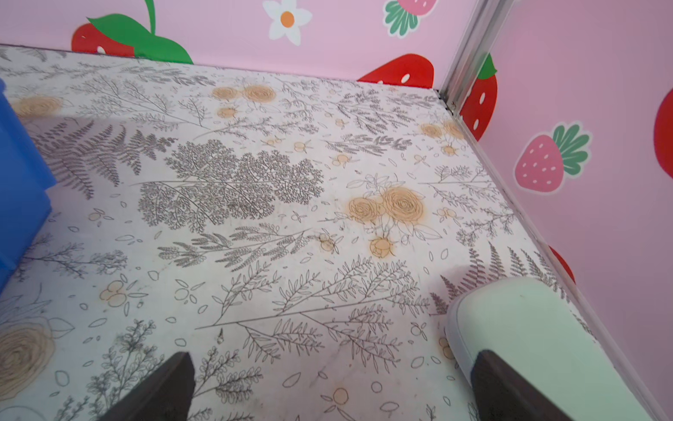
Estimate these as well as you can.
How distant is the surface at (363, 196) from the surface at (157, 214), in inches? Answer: Approximately 7 inches.
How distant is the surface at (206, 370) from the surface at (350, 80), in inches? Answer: Approximately 16 inches.
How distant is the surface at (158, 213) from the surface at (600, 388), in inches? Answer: Approximately 12 inches.
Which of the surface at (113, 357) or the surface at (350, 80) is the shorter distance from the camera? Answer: The surface at (113, 357).
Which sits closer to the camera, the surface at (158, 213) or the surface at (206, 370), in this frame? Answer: The surface at (206, 370).
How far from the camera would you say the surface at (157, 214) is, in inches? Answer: Approximately 9 inches.
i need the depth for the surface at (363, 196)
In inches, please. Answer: Approximately 11 inches.
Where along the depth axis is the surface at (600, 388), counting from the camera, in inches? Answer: Approximately 6 inches.
